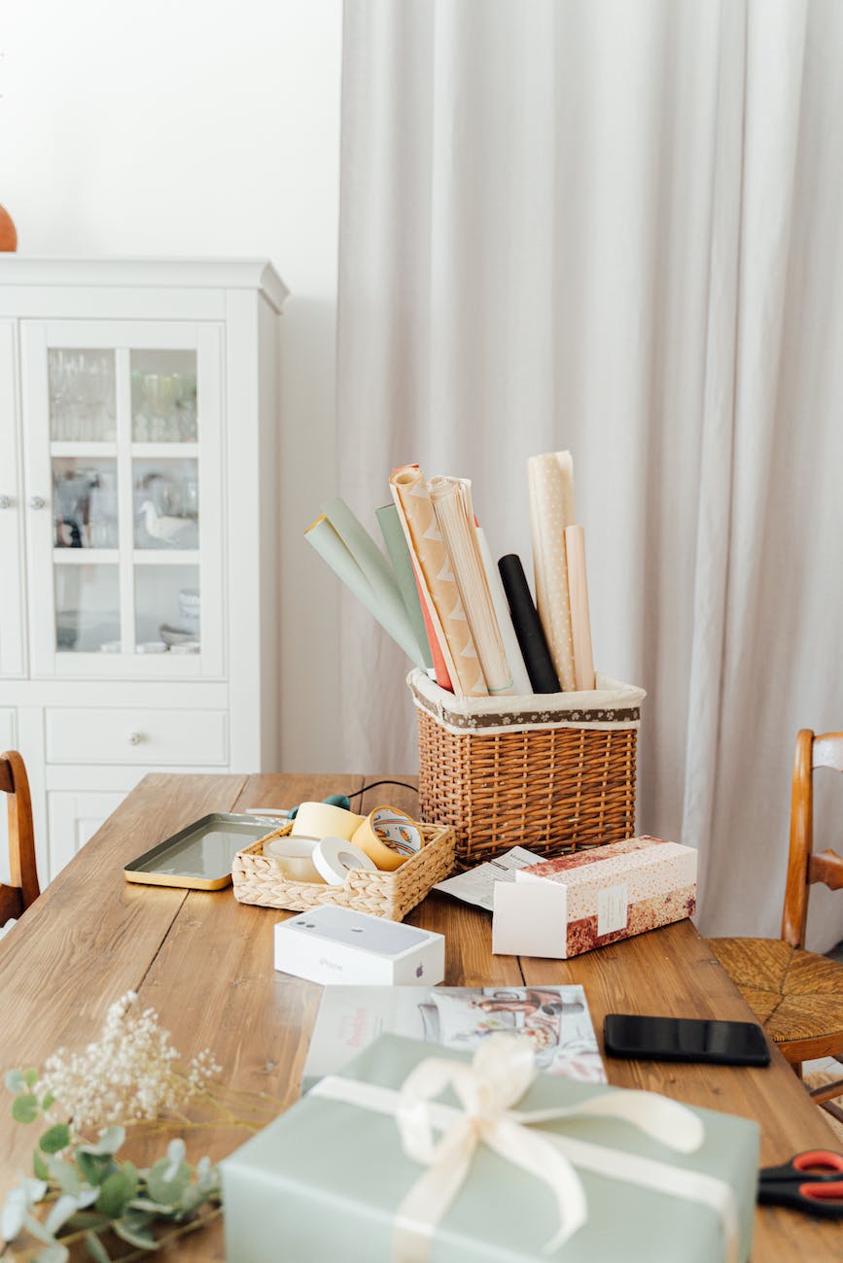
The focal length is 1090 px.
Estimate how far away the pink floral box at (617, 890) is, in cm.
110.0
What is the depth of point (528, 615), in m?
1.367
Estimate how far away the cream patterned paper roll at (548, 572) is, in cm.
136.8
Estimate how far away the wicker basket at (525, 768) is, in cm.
129.3
